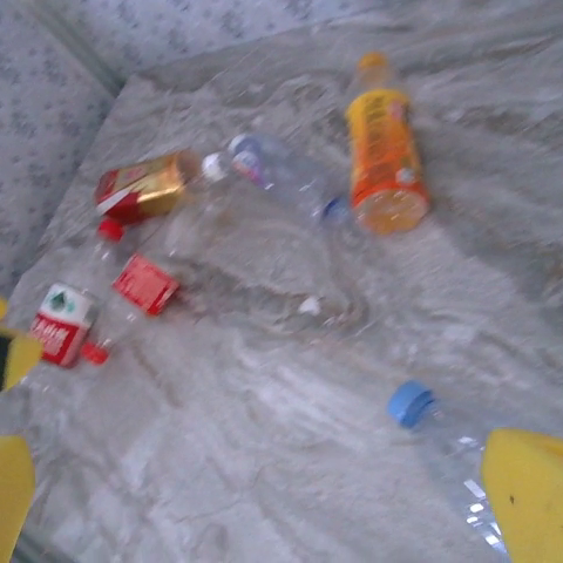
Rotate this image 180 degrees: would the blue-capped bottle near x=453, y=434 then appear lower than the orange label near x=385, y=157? no
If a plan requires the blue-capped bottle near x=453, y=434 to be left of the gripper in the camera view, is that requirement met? no
